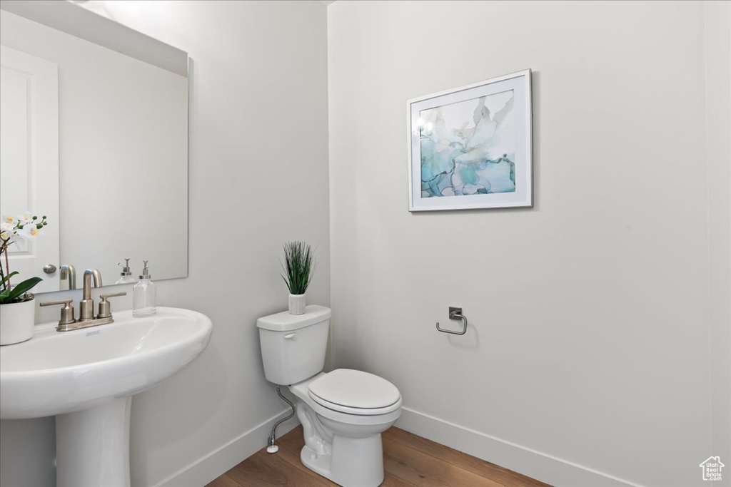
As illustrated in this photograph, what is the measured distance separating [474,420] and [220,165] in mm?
1737

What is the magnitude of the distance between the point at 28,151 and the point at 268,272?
1037 mm

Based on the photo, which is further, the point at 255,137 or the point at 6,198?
the point at 255,137

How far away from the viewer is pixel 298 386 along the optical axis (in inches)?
69.4

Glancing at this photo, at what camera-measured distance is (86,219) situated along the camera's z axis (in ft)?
4.01

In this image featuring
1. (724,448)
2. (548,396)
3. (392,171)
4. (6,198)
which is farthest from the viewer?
(392,171)

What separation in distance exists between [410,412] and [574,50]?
1910 millimetres

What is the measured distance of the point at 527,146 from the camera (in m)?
1.58

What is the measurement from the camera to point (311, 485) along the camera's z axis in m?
1.57

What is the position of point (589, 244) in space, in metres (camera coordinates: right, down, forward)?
(0.92, 0.00, 1.48)

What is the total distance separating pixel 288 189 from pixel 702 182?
1782 millimetres

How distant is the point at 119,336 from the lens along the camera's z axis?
3.84 feet

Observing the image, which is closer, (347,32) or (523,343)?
(523,343)

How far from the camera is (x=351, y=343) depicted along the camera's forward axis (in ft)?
7.29

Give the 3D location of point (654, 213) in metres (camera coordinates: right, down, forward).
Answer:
(1.10, -0.11, 1.36)

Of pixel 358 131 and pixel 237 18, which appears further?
pixel 358 131

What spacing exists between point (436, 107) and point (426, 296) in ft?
3.20

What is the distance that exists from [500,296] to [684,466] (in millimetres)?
872

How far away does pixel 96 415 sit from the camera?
1.04m

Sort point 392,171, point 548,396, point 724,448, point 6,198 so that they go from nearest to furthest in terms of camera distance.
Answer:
point 6,198 → point 724,448 → point 548,396 → point 392,171

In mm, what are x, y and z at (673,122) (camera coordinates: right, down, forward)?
(1133, -446, 1324)

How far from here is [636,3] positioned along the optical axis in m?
1.37

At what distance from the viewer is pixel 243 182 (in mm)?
1754
